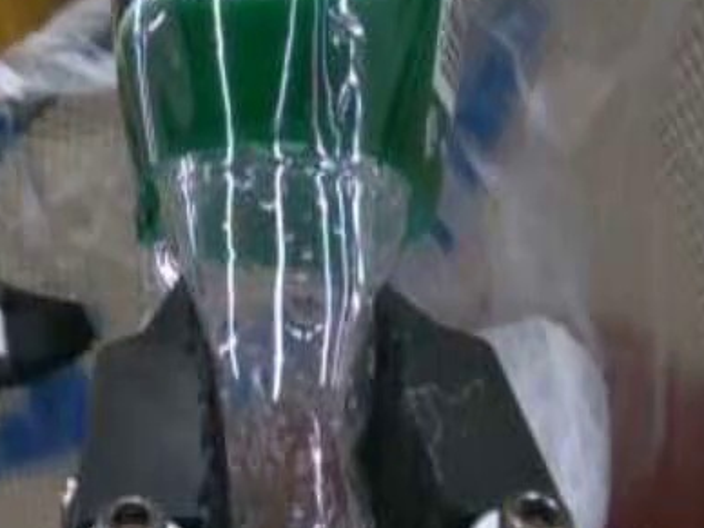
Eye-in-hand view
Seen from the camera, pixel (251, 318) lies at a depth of 0.108 m.
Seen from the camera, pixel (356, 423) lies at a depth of 0.110 m.
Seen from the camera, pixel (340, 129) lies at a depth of 0.112 m.
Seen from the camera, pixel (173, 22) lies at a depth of 0.113 m.
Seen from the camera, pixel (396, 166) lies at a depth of 0.117 m.
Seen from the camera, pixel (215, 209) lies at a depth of 0.110 m.
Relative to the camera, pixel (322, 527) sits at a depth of 0.108 m.
